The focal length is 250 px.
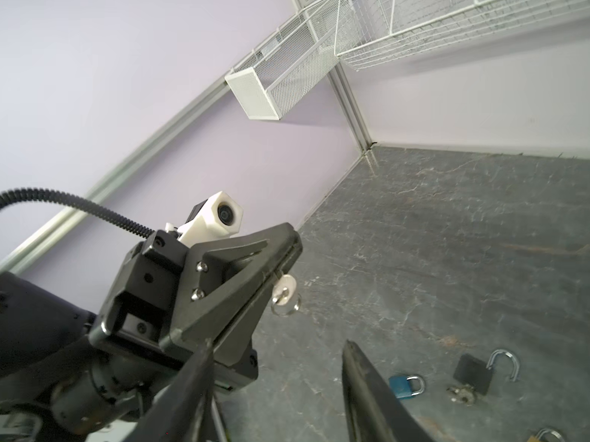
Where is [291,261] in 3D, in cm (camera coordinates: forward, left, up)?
(14.5, 0.2, -2.1)

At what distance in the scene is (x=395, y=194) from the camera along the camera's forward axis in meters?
0.607

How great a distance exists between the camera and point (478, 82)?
0.502 metres

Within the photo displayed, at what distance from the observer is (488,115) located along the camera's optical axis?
528 mm

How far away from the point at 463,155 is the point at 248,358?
0.606 metres

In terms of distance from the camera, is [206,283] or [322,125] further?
[322,125]

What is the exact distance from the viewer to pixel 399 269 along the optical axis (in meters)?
0.478

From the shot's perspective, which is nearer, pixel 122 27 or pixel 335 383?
pixel 335 383

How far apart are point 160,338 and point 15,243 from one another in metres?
0.524

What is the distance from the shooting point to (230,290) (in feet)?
0.449

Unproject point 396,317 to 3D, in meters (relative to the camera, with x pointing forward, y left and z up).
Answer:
(0.428, -0.162, -0.146)

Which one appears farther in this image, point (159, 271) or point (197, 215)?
point (197, 215)

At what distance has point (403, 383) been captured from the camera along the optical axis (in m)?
0.360

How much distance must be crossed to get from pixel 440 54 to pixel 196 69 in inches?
19.69

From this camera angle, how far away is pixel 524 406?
11.84 inches

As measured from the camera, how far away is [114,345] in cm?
12.5

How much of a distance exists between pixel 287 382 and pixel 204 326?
380 millimetres
